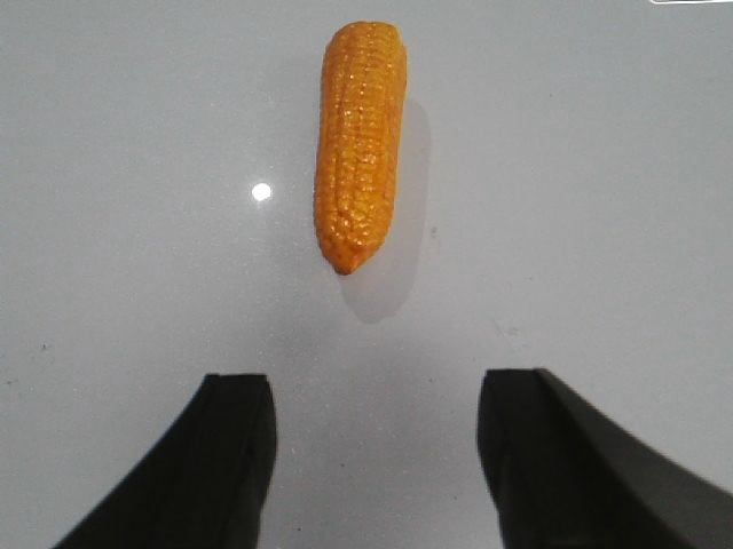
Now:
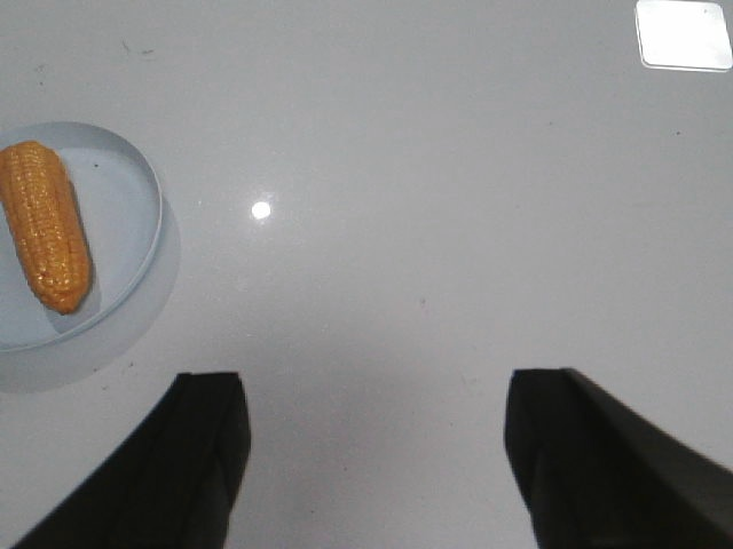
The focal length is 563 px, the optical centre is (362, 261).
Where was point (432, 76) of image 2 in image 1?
out of view
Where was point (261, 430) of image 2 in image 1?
hidden
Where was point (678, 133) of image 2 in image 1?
out of view
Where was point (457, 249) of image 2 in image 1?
[473, 157]
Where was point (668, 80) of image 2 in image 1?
out of view
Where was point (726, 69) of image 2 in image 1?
out of view
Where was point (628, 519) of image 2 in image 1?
on the gripper
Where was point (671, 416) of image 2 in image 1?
out of view
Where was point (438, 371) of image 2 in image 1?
[461, 319]
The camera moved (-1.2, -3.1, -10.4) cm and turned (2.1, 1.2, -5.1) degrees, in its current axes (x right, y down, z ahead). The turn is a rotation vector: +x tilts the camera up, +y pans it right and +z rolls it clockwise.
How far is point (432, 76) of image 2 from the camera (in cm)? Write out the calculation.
Match in image 1: out of view, so can't triangulate
Depth by eye ~ 48.5 cm
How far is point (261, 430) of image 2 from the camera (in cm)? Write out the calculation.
Match in image 1: hidden, so can't triangulate
Depth by eye ~ 35.9 cm
